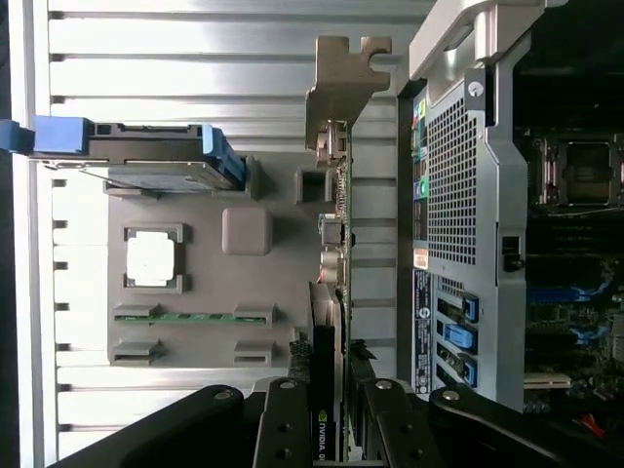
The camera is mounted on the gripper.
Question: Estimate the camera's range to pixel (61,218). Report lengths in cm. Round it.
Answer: 37 centimeters

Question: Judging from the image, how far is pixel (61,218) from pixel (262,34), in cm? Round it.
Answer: 27 centimeters

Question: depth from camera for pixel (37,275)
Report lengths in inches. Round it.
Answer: 15 inches

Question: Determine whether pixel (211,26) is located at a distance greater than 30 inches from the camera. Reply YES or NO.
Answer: NO

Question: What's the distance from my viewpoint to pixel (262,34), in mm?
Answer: 372 millimeters

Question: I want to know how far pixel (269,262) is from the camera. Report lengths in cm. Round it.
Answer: 37 centimeters

